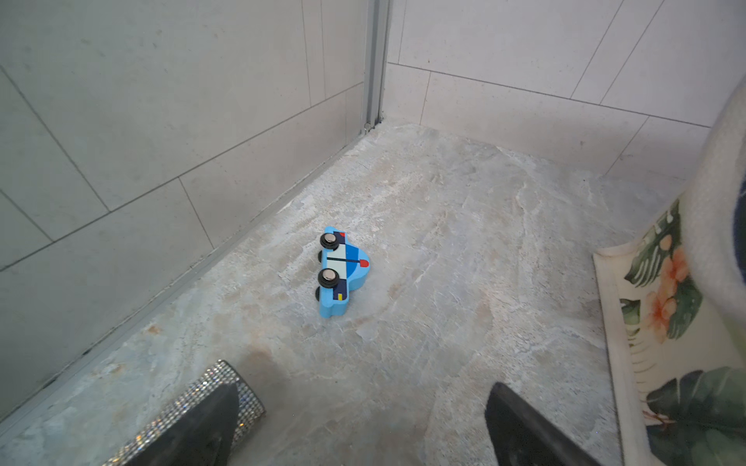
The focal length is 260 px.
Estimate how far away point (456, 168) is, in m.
0.364
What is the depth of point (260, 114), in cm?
29.2
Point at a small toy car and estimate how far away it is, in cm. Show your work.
Pixel: (345, 264)
Opposite edges: (340, 315), (345, 236)
Span in the image = √((345 − 340)² + (315 − 236)²) = 79 px
True span ≈ 6.8 cm
Distance from the camera = focal length × true span / span in the image = 260 × 6.8 / 79 = 22.4 cm
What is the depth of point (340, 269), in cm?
20.9
